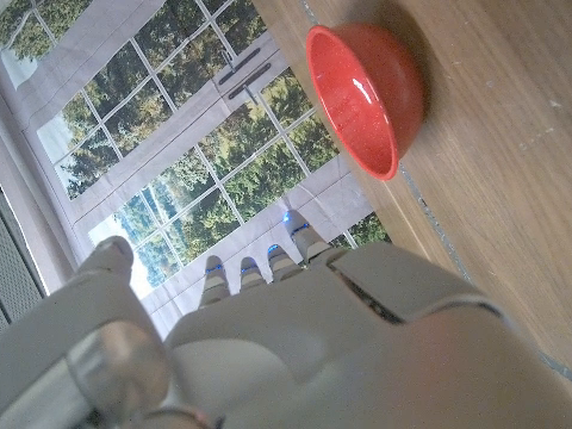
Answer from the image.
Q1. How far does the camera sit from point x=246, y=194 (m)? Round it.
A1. Around 0.67 metres.

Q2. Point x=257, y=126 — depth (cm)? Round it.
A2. Around 67 centimetres.

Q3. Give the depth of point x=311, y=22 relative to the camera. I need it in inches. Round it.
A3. Around 16 inches.

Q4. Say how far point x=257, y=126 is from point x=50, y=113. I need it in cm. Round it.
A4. Around 63 centimetres.

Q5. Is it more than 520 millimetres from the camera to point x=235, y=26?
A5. Yep.

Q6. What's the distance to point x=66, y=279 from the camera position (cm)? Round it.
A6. Around 66 centimetres.

